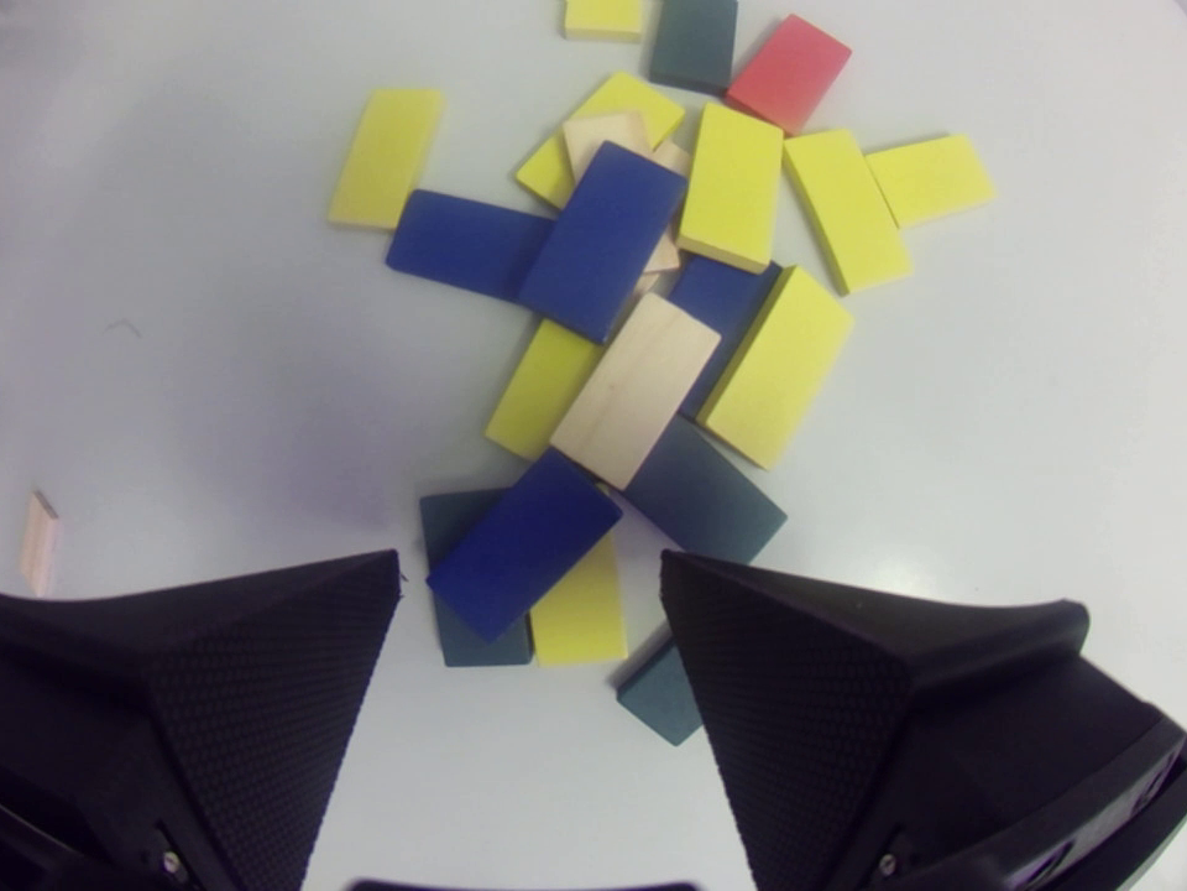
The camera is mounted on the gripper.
Q1. How wide is the blue brick near (x=522, y=543) where the fingers would close on it in millimeters?
A1. 21

